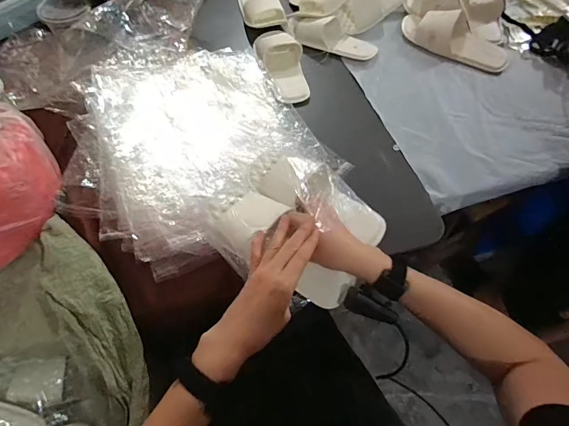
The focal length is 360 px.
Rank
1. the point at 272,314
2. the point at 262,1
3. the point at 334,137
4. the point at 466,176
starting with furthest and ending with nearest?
1. the point at 262,1
2. the point at 334,137
3. the point at 466,176
4. the point at 272,314

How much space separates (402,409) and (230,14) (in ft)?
4.328

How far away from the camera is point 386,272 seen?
450 mm

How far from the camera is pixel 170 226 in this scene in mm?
568

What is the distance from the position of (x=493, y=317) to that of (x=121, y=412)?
486 millimetres

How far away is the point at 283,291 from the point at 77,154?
498mm

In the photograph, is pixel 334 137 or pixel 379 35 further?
pixel 379 35

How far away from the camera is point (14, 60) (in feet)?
2.563

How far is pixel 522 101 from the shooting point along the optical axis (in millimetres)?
773

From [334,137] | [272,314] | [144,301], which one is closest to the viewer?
[272,314]

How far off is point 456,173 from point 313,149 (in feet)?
0.915

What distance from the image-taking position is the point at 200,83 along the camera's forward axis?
73.3 cm

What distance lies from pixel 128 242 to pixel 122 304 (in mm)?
102

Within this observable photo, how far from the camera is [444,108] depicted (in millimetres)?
756

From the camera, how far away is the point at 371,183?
2.362 feet

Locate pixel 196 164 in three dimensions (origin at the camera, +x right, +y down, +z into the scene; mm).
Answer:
(-159, -88, 644)

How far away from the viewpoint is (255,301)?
398 mm

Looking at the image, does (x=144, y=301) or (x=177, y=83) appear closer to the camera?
(x=144, y=301)

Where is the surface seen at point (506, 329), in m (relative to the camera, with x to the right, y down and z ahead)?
(0.262, 0.137, 0.419)

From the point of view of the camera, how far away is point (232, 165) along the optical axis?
0.647m

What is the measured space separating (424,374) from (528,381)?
0.723 metres

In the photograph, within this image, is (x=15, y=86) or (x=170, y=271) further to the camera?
(x=15, y=86)

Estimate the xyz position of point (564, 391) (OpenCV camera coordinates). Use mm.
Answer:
(296, 188, 376)
